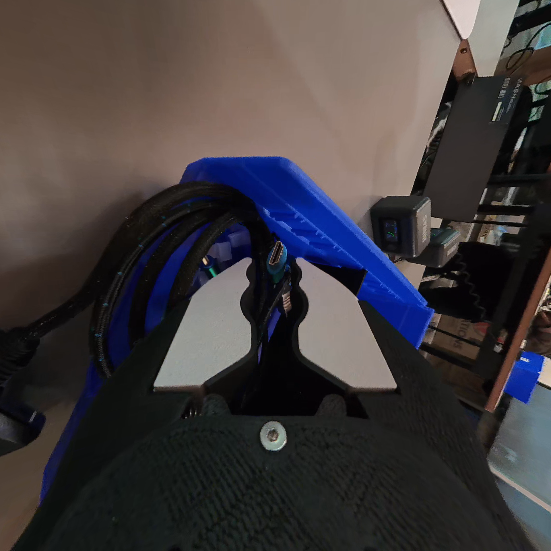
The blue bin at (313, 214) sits 135 millimetres from the camera.
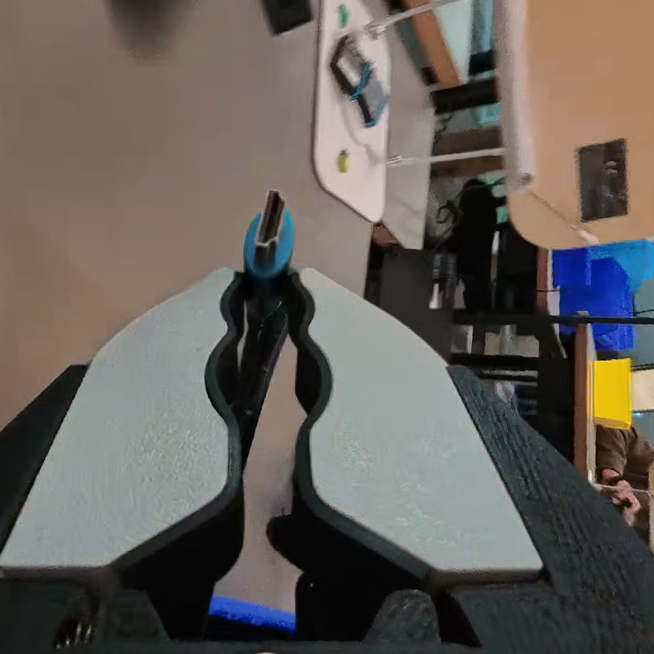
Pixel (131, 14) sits 300 millimetres from the camera.
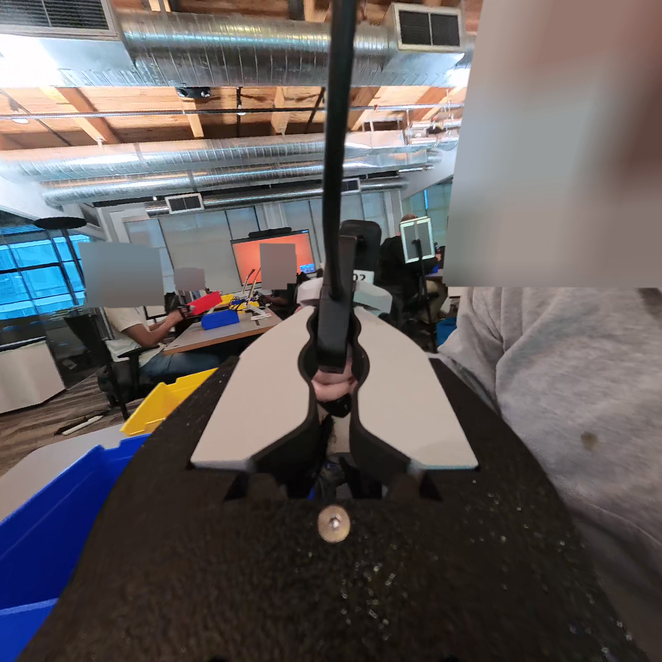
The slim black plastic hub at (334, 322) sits 112 millimetres from the camera.
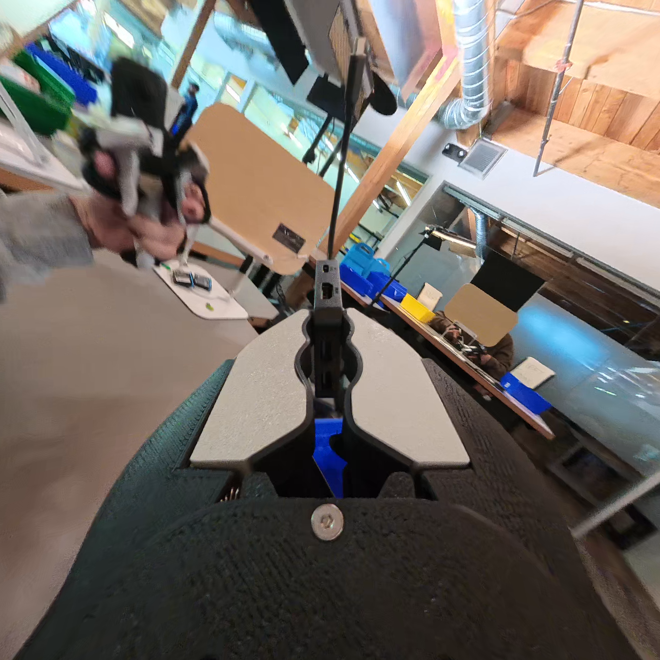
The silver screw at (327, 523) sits 52 millimetres from the camera.
